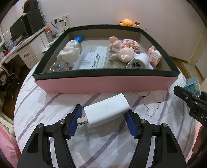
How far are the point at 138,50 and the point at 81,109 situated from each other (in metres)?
0.236

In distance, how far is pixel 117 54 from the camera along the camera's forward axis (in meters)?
0.169

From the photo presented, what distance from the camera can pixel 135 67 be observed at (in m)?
0.126

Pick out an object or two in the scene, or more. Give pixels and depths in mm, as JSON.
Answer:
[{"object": "white charger plug", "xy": [107, 108], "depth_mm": 83}, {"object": "dental flosser case", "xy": [93, 58], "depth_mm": 143}, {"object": "pink case", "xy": [155, 56], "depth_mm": 150}, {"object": "doll", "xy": [123, 50], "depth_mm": 154}]

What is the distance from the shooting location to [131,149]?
0.283 feet

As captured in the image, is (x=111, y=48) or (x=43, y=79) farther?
(x=111, y=48)

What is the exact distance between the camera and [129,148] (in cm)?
8.7

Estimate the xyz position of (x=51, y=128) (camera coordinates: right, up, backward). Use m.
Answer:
(-0.056, -0.047, -0.065)

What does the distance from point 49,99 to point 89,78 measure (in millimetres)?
99

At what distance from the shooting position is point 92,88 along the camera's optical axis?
0.128 metres

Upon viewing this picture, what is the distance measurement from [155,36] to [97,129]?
1699 mm

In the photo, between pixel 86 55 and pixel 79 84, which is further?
pixel 86 55

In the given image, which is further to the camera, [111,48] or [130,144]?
[111,48]

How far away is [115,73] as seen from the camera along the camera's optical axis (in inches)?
3.99

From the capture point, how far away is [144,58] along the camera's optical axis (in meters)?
0.115

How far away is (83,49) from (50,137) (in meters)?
0.238

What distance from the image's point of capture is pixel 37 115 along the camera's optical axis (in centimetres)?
11.3

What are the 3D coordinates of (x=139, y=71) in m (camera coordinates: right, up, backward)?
(0.052, 0.018, -0.100)
